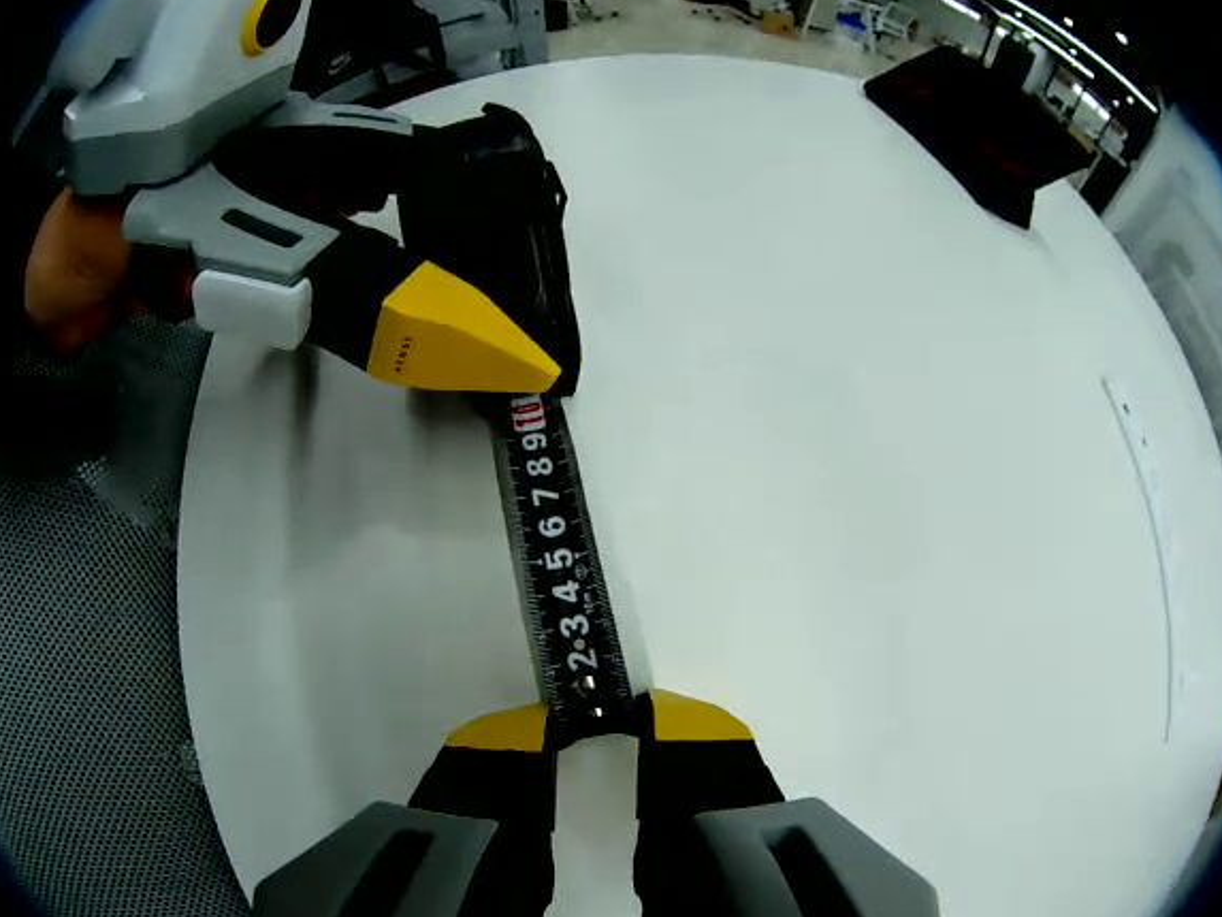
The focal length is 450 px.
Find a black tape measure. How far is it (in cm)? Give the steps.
Location: (572, 625)
Opposite edges: (518, 576), (597, 557)
Apparent size = sqrt((597 - 518)**2 + (576 - 557)**2) = 81 px
True size ~ 2.1 cm
Depth = focal length * true size / apparent size = 450 * 2.1 / 81 = 11.7 cm
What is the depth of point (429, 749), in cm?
12.2
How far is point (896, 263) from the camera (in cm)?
18.2
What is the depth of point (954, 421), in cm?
15.1
